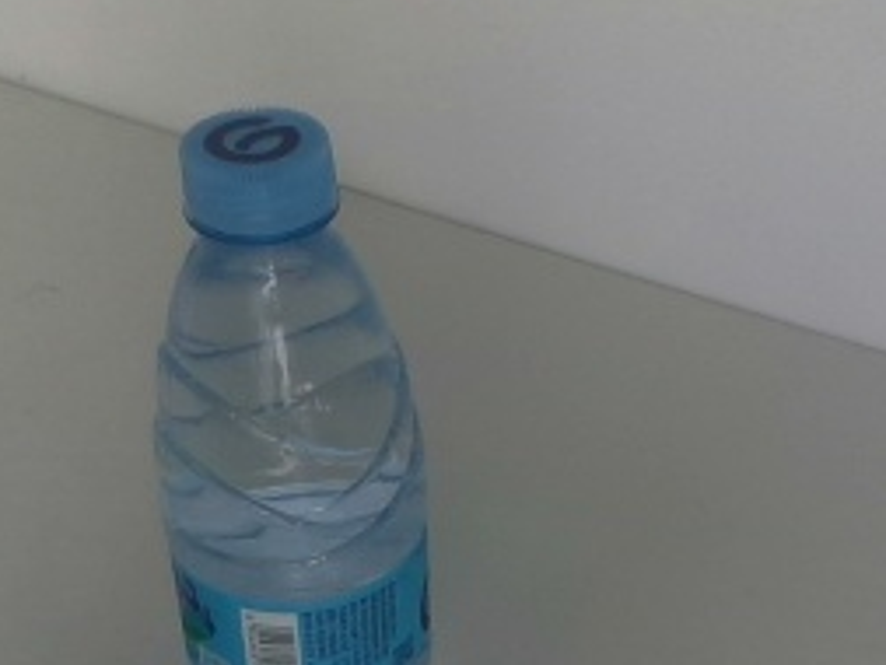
Question: Can you tell how far the blue cap is from the camera? Use centimeters.
Answer: 32.4

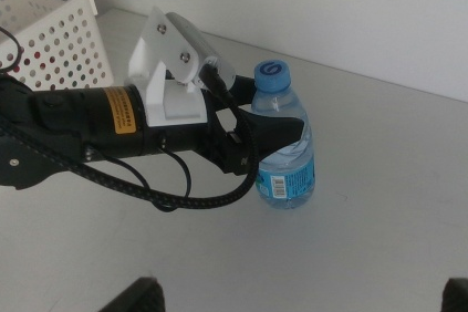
Question: Can you tell how far the blue cap is from the camera? Use centimeters.
Answer: 43.9

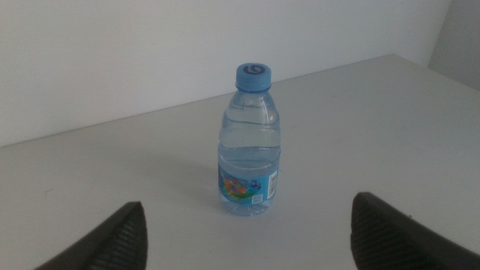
Question: Can you tell how far the blue cap is from the camera? Use centimeters.
Answer: 30.3

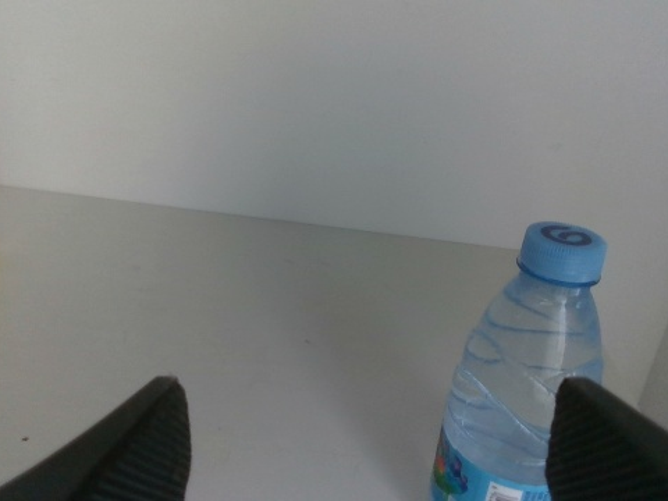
Question: Can you tell how far the blue cap is from the camera? Use centimeters.
Answer: 23.4

